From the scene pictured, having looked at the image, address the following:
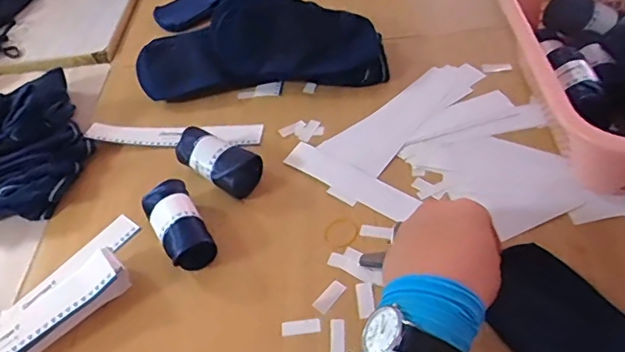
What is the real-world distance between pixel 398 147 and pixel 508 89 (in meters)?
0.17

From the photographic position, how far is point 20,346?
0.48 m

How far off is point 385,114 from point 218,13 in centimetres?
24.2

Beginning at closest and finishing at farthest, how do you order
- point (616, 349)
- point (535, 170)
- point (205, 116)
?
point (616, 349)
point (535, 170)
point (205, 116)

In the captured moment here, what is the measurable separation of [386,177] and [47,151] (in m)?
0.39

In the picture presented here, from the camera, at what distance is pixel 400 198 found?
54.7 centimetres

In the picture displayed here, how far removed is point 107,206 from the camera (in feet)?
1.94

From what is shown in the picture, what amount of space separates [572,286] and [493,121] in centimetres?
20.8

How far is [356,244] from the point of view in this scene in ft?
1.71

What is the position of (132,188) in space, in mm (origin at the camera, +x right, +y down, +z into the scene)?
(-203, 14, 603)

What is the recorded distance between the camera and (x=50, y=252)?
0.57m

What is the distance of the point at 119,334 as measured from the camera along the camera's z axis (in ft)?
1.59

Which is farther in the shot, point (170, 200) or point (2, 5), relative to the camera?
point (2, 5)

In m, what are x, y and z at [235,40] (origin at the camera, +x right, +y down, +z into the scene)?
(-0.096, -0.167, 0.663)

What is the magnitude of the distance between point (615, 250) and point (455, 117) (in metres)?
0.22

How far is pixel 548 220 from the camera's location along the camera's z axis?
1.652 feet

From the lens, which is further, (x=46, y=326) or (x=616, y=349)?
(x=46, y=326)

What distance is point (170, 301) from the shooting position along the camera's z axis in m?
0.50

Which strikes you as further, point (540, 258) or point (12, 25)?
point (12, 25)

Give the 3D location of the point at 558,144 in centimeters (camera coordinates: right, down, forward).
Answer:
(24.2, -3.1, 52.7)

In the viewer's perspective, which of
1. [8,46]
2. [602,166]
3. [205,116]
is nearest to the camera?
[602,166]

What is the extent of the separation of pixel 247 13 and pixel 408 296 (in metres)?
0.42

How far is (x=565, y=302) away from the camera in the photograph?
1.443 feet
